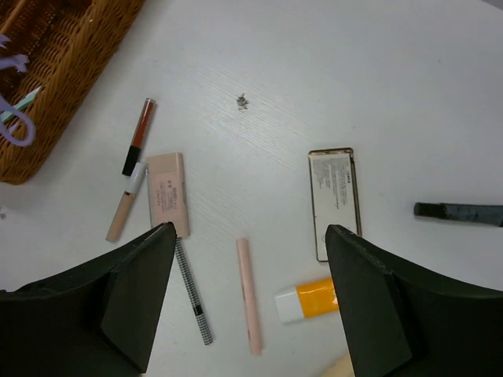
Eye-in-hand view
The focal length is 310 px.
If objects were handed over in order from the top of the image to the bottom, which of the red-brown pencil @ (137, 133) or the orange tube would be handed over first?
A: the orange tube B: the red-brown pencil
B
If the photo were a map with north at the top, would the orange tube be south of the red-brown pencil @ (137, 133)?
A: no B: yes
B
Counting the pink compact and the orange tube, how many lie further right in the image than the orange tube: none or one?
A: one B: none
B
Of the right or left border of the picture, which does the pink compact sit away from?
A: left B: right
B
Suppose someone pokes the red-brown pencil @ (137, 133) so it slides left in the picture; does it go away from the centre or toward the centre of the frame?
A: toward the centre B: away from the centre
B
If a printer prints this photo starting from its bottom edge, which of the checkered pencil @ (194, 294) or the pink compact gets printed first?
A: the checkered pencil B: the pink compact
A
